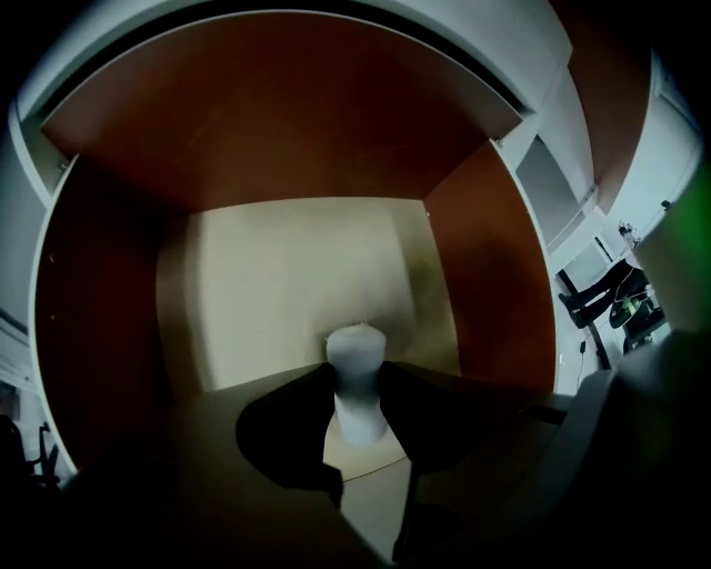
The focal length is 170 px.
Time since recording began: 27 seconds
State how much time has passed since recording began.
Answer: 27 seconds have passed since recording began.
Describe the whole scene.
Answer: A wide-angle view looks into an open compartment with reddish-brown inner sides and a cream-coloured back. Dark gripper fingers hold a whitish cylindrical object in front of it. White surfaces surround the opening, and part of a room with a person's dark-clothed legs can be seen at the right.
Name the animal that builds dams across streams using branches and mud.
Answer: The beaver
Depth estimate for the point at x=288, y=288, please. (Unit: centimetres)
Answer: 12.9
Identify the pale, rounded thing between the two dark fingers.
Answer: It is a whitish cylindrical object, though exactly what it is can't be made out.
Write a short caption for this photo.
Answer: A gripper holds a pale cylindrical object in front of an open compartment with reddish-brown sides.
